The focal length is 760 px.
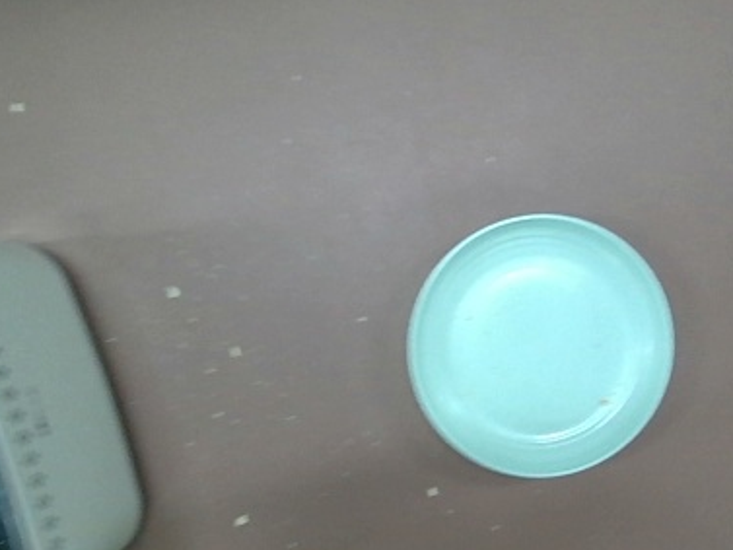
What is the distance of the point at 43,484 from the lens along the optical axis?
1.494 ft

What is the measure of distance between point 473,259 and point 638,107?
0.17 meters

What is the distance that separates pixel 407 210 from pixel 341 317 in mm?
96

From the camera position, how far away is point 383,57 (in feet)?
1.92

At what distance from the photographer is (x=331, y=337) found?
1.925 ft

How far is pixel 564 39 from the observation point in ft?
1.89

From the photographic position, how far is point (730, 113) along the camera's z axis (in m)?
0.57

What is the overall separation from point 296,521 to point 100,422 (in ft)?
0.54

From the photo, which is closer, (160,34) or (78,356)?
(78,356)

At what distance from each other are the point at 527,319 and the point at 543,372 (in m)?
0.04

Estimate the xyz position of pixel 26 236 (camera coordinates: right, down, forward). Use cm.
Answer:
(-25.5, -2.8, 60.4)

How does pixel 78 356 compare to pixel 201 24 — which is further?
pixel 201 24

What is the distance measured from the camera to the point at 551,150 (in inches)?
22.72

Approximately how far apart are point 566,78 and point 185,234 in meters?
0.31

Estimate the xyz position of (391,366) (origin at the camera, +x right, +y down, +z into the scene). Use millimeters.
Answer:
(20, 71, 584)

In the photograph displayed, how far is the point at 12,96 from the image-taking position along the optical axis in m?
0.60

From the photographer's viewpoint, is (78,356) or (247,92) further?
(247,92)

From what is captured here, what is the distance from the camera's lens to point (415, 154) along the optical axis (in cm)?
58.4

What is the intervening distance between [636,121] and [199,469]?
433 mm

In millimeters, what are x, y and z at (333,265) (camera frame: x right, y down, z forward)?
(-24, -7, 587)

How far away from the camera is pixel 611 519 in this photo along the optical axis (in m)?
0.57
